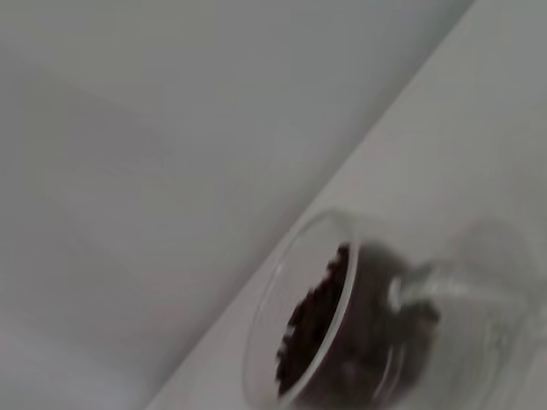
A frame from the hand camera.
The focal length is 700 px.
Distance of point 36,254 from the lens? I need it in cm. Round it. Answer in a sentence.
=> From the viewpoint of this photo, point 36,254 is 59 cm away.
Distance of point 175,403 from the lens? I need it in cm. Round it. Answer in a sentence.
=> From the viewpoint of this photo, point 175,403 is 63 cm away.
Distance of point 484,73 from the lens? I need it in cm. Round it. Answer in a sentence.
=> From the viewpoint of this photo, point 484,73 is 38 cm away.
Distance of point 483,364 from the lens? I need it in cm. Round it. Answer in a sentence.
=> From the viewpoint of this photo, point 483,364 is 26 cm away.
Distance of point 173,174 from the lens? I need it in cm. Round it. Answer in a sentence.
=> From the viewpoint of this photo, point 173,174 is 55 cm away.
Distance of point 166,255 from the lens? I need it in cm. Round it. Answer in a sentence.
=> From the viewpoint of this photo, point 166,255 is 60 cm away.
please estimate depth for point 230,38
I need it in cm. Round it. Answer in a sentence.
=> The distance between the lens and point 230,38 is 48 cm.
Tell me how far it is between point 484,73 and point 173,174. I need it in cm. Round it. Answer in a sentence.
=> A straight line from point 484,73 to point 173,174 would be 26 cm long.
